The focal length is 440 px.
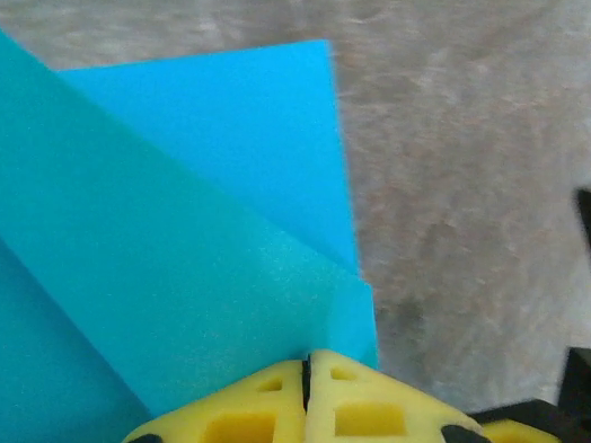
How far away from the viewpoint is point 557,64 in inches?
7.10

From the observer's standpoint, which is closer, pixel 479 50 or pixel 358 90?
pixel 358 90

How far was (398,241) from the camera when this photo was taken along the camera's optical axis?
121mm

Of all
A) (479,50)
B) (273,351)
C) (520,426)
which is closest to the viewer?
(273,351)

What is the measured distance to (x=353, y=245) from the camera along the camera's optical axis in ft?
0.344

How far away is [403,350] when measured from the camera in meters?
0.129

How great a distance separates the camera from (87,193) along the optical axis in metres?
0.061

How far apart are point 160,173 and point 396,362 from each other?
9.1 centimetres

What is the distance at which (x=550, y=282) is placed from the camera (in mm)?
202

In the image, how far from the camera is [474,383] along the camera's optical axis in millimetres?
161

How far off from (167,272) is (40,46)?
0.037m

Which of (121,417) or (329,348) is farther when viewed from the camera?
(329,348)

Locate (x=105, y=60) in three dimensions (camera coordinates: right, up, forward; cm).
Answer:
(-2.9, 2.5, 6.8)

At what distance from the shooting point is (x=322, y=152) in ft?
0.311

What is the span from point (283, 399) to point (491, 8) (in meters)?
0.136

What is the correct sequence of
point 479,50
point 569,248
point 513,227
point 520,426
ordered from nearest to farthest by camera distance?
point 520,426 < point 479,50 < point 513,227 < point 569,248

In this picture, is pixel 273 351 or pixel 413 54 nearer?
pixel 273 351

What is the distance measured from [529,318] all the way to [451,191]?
9.1cm

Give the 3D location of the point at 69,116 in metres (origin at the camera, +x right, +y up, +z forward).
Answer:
(-0.029, 0.014, 0.058)

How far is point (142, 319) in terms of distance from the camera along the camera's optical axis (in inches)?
2.73

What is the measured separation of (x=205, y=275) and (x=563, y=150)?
0.185 metres

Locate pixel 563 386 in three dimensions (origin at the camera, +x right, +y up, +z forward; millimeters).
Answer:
(88, -54, 143)
